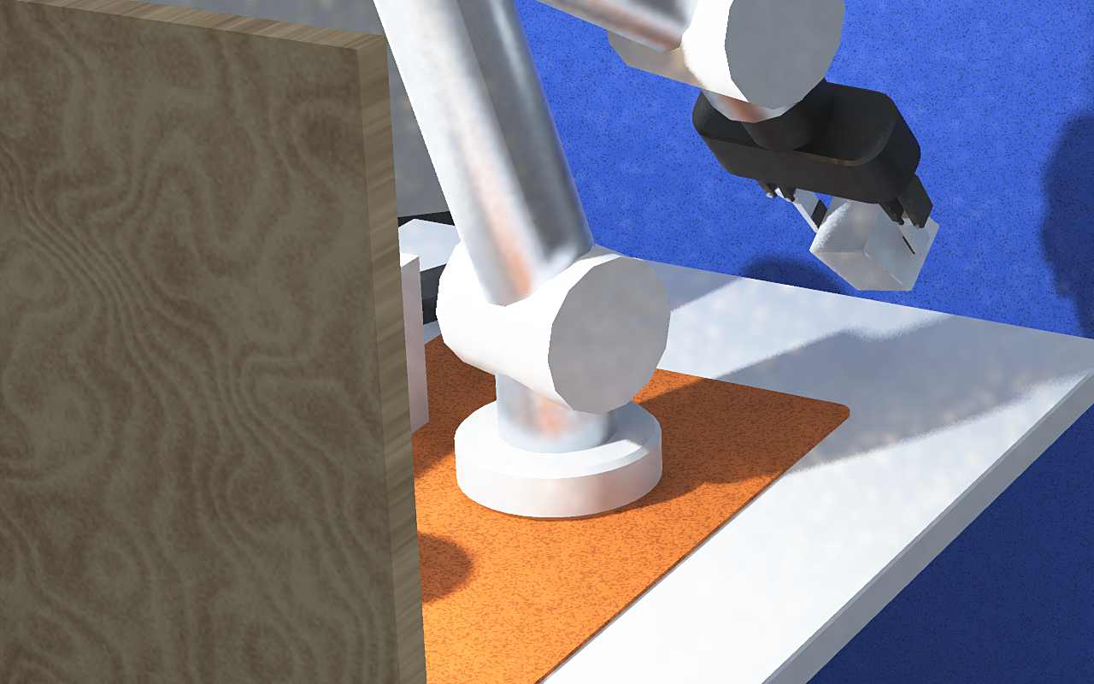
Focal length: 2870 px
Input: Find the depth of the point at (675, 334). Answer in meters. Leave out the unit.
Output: 2.08
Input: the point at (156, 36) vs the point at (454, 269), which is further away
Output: point at (454, 269)
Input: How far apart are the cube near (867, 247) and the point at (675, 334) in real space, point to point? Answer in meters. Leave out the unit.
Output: 0.19
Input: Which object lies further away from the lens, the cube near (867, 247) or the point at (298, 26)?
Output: cube near (867, 247)
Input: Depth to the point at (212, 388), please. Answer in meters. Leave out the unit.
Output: 1.25
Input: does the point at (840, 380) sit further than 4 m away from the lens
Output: No
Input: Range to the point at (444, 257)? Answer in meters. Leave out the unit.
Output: 2.24
